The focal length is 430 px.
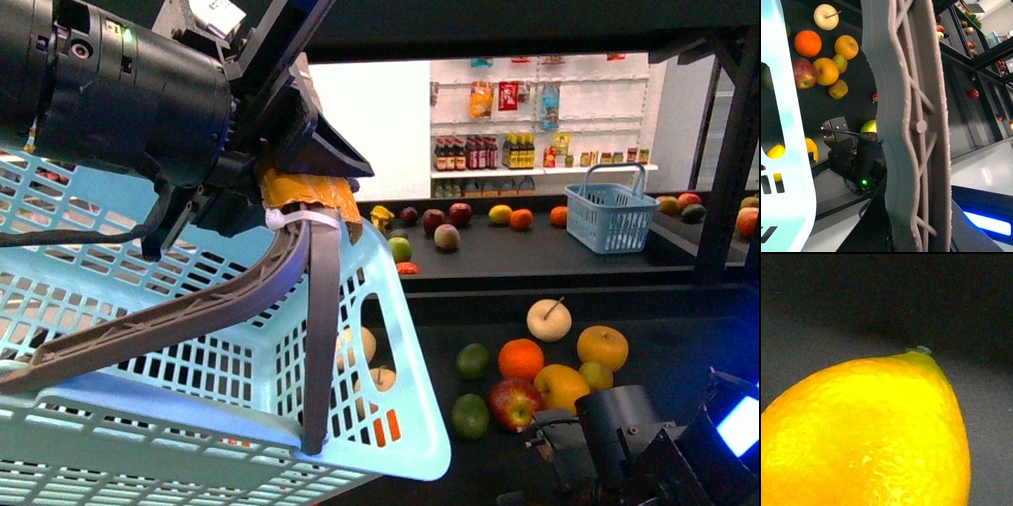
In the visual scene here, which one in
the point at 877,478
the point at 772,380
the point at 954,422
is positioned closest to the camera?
the point at 877,478

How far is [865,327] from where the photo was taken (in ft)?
0.477

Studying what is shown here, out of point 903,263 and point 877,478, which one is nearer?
point 877,478

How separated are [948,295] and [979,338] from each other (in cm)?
1.8

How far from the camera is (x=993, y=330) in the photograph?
5.78 inches

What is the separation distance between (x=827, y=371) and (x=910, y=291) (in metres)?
0.056

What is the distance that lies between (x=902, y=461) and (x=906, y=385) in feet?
0.061

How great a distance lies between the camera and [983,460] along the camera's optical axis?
143mm

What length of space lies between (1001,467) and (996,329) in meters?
0.046

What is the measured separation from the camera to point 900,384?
0.328 feet

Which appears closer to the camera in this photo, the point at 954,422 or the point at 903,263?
the point at 954,422

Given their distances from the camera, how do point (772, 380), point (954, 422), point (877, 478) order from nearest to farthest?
point (877, 478), point (954, 422), point (772, 380)

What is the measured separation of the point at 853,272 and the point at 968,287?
0.132 feet

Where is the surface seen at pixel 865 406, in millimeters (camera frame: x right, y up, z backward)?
(-5, -6, -94)

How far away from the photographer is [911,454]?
0.092m

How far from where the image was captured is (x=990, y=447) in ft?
0.471

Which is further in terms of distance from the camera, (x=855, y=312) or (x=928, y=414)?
(x=855, y=312)

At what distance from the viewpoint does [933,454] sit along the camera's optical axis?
95 mm

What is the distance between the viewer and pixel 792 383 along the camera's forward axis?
14.3 centimetres

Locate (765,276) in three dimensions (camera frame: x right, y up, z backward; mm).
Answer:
(-43, 37, -146)

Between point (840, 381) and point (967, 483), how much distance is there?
4.0cm

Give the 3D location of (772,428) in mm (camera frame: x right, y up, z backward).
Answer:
(-26, -11, -96)

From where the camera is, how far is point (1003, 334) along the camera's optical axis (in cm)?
14.7
